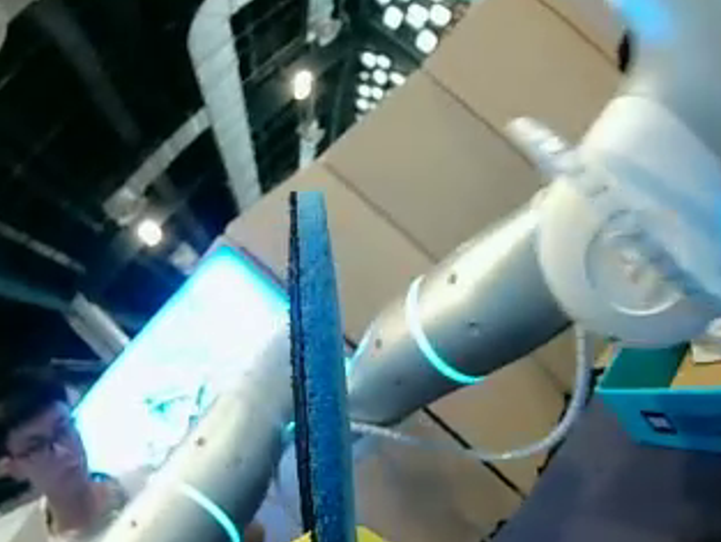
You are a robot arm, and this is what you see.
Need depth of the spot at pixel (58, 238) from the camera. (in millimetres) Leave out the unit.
5143

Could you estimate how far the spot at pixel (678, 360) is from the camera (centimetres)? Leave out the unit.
74.4

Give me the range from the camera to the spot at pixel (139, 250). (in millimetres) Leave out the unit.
5977

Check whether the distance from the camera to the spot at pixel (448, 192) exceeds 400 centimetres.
No.

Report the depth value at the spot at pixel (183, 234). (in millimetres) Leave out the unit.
6525

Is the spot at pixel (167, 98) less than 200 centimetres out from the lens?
No.

